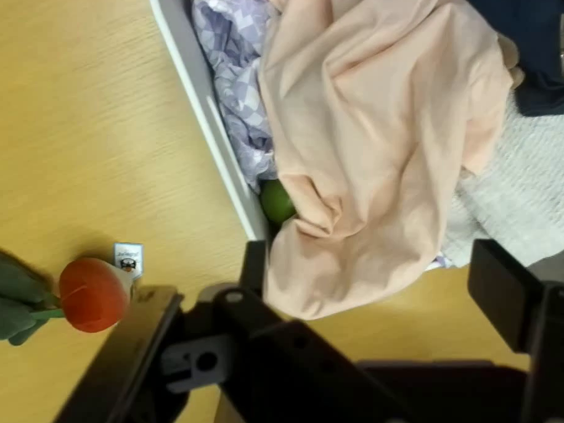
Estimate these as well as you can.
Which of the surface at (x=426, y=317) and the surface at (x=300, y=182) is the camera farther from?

the surface at (x=426, y=317)

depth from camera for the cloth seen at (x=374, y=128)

~14.0 inches

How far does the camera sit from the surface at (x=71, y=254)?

~20.9 inches

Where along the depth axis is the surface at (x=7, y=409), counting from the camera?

~24.0 inches

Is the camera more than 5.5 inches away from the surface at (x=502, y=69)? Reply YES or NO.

YES

